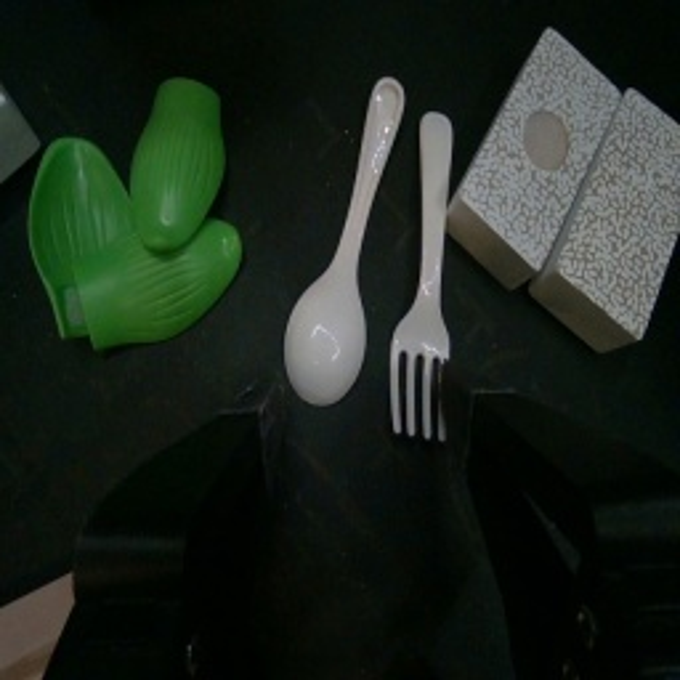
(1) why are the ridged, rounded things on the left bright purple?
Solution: they're actually green, not purple.
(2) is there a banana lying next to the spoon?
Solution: no, there's no banana in view.
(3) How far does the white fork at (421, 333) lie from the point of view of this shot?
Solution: 0.161 m.
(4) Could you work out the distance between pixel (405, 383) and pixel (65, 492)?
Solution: 0.127 m.
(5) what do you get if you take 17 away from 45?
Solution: 45 minus 17 is 28.
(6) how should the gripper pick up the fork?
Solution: close the jaws gently around the handle and keep clear of the tines.
